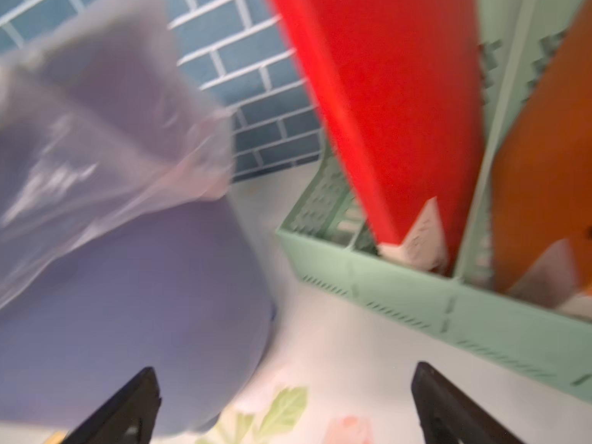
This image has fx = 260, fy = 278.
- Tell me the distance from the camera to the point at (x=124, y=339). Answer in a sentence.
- The depth is 5.2 inches.
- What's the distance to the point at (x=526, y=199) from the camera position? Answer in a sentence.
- It's about 9.4 inches away.
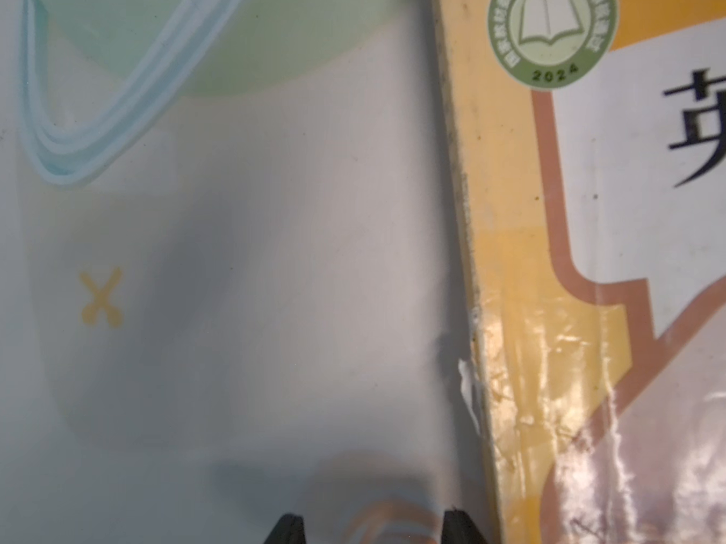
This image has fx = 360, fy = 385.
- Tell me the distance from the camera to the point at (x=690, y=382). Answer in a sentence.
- The depth is 2.9 inches.
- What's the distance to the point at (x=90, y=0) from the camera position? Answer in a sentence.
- It's about 5.5 inches away.
